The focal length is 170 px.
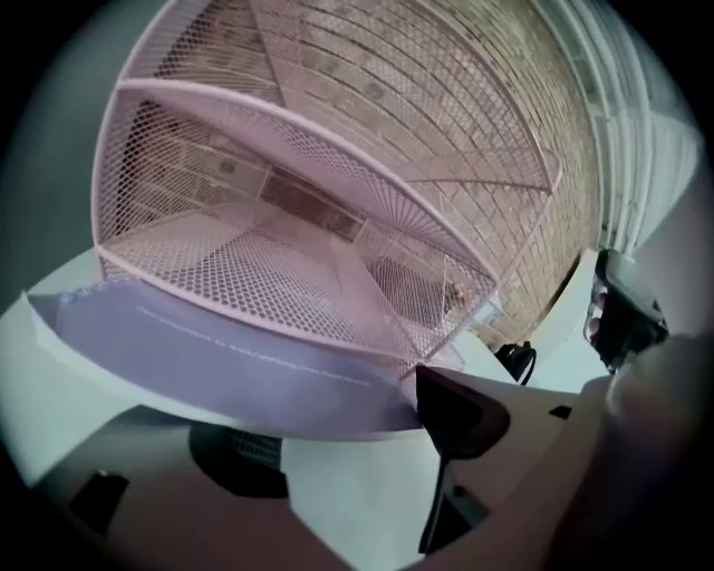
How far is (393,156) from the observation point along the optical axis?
12.18 inches

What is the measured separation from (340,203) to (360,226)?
0.069 metres

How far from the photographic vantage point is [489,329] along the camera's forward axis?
78.1cm

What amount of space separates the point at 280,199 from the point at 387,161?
24.2 centimetres

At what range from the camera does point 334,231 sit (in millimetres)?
364

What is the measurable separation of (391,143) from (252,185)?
0.992 feet

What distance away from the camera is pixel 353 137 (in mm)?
276

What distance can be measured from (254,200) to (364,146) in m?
0.251

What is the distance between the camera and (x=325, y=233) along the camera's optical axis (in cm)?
34.7

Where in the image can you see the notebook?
(202,346)

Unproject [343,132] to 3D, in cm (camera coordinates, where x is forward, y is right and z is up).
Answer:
(26.6, -2.6, 30.9)

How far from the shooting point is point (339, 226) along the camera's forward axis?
14.25 inches

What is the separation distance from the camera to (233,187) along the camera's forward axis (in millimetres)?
271

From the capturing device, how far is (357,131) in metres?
0.270

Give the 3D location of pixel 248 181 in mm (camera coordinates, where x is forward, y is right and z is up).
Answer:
(272, -217, 212)
